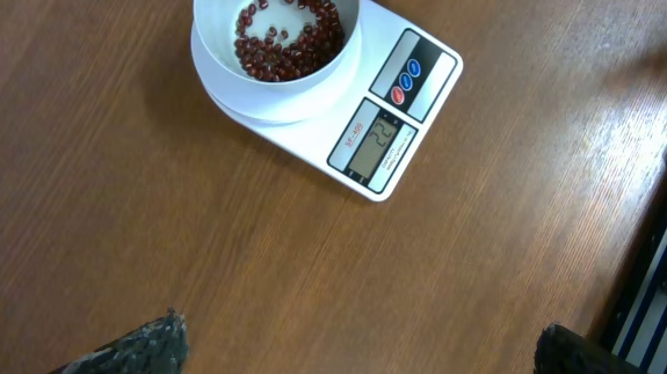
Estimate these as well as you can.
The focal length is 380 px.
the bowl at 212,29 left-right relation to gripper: Left
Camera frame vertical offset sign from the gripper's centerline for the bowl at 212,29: Up
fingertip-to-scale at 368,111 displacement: Right: 0 centimeters / up: 0 centimeters / forward: 26 centimeters
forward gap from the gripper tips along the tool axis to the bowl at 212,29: 25 centimeters
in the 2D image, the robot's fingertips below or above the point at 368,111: Below
